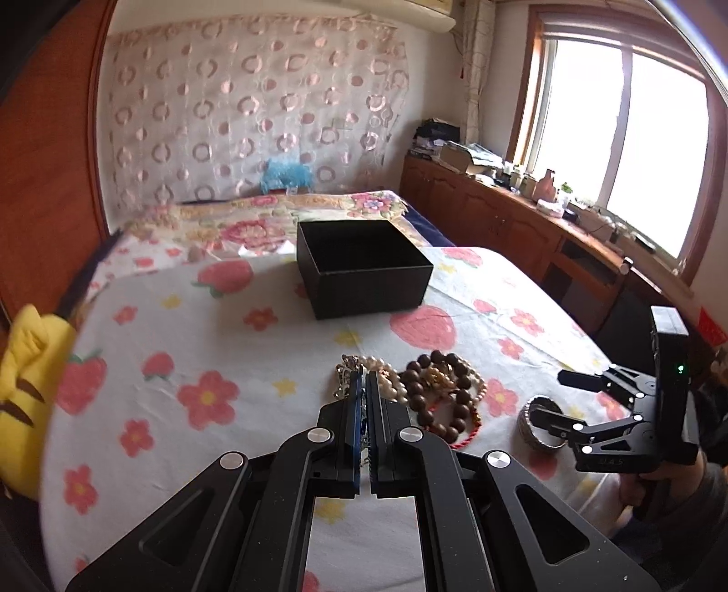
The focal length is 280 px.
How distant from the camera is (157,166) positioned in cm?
138.9

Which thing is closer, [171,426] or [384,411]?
[384,411]

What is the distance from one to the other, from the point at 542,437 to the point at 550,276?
135.4cm

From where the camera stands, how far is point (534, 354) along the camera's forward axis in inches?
11.42

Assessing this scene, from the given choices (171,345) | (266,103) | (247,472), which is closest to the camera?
(247,472)

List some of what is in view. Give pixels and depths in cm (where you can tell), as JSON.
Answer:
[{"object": "bed", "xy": [272, 219], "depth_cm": 115.3}, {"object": "yellow plush", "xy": [27, 387]}, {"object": "black open box", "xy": [364, 268]}, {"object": "wooden cabinet", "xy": [523, 222], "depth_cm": 126.9}, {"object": "silver cuff bracelet", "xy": [537, 423]}]

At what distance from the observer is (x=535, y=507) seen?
1.83 inches

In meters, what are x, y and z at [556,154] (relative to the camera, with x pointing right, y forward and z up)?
(1.361, 1.397, 1.096)

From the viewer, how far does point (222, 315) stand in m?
0.270

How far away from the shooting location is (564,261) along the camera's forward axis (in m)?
1.082

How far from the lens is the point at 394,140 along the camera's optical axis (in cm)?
197.4

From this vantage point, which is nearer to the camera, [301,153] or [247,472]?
[247,472]

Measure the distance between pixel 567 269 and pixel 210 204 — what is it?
1783 mm

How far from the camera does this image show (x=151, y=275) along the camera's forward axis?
0.994ft

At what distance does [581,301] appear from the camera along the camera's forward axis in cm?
132.4

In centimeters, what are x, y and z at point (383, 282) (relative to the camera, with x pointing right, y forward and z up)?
(2.0, 28.1, 2.8)

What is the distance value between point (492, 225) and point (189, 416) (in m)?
1.679

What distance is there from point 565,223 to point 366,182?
154.1 centimetres
